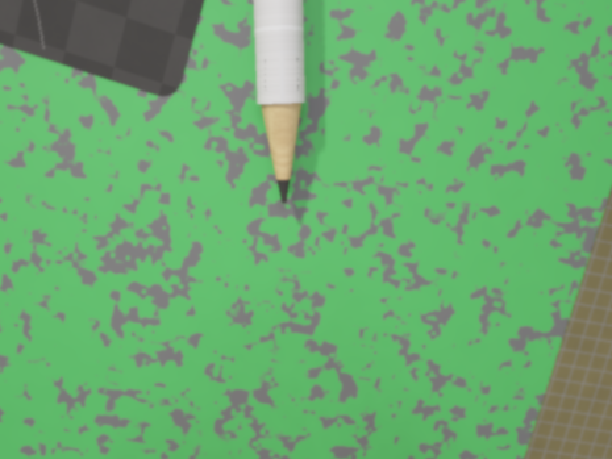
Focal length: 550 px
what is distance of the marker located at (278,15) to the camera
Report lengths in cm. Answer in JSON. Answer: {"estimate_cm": 20.4}
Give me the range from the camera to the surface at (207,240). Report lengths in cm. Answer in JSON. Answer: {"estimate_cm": 23.9}
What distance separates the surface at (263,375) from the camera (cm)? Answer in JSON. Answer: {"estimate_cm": 25.5}
